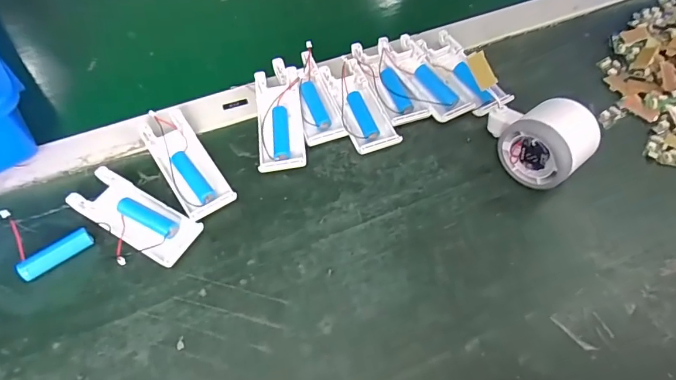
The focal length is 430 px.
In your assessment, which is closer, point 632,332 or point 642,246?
point 632,332

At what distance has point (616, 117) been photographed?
0.402 m

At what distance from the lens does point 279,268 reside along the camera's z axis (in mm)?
317

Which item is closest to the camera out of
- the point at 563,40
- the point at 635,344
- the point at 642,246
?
the point at 635,344

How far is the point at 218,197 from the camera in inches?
13.27

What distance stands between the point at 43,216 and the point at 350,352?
25.8cm

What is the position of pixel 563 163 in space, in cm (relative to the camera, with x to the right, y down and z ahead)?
(16.9, -1.9, 32.2)

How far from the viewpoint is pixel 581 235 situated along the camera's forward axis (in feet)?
1.103

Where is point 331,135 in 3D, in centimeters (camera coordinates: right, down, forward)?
(-0.6, -4.8, 37.9)

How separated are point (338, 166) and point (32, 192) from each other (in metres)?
0.250

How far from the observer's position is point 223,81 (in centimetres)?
41.8

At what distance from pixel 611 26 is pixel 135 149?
505 mm

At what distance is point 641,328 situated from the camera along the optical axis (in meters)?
0.300

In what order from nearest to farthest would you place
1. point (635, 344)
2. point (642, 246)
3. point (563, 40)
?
point (635, 344)
point (642, 246)
point (563, 40)

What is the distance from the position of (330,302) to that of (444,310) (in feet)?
0.267

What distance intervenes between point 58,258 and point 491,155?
351 millimetres

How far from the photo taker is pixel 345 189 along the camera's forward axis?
1.168 feet

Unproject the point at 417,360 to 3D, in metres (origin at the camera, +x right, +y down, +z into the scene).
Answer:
(0.053, 0.113, 0.282)

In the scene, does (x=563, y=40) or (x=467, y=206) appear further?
(x=563, y=40)

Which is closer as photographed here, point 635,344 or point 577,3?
point 635,344

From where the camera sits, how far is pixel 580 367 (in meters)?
0.284

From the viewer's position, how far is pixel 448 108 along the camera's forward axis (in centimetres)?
39.4

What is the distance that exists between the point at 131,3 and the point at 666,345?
59.1cm
